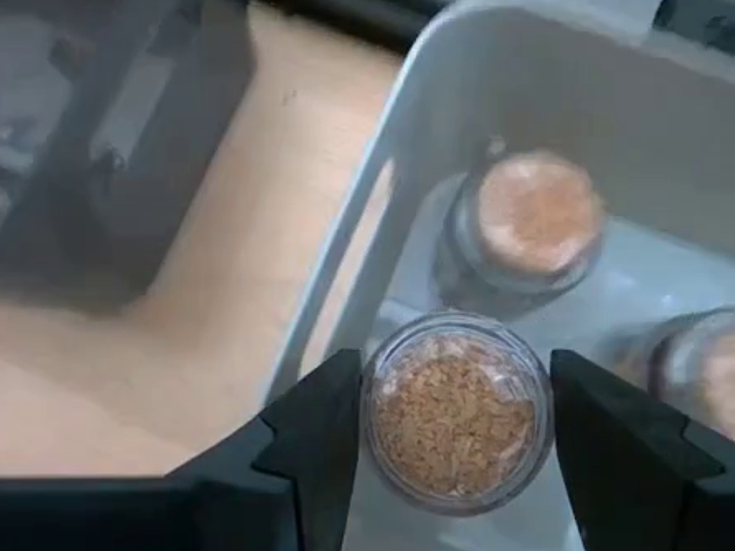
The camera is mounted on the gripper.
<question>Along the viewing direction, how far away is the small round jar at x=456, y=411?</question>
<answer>Around 9.3 cm</answer>
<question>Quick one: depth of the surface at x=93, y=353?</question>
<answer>Around 18.7 cm</answer>
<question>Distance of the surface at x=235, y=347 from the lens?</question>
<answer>Around 18.5 cm</answer>
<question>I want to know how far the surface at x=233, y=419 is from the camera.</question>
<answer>Around 18.0 cm</answer>
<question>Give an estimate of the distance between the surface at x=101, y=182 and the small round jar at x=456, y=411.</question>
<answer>Around 10.2 cm</answer>
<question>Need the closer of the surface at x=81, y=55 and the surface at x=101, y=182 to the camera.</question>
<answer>The surface at x=101, y=182</answer>
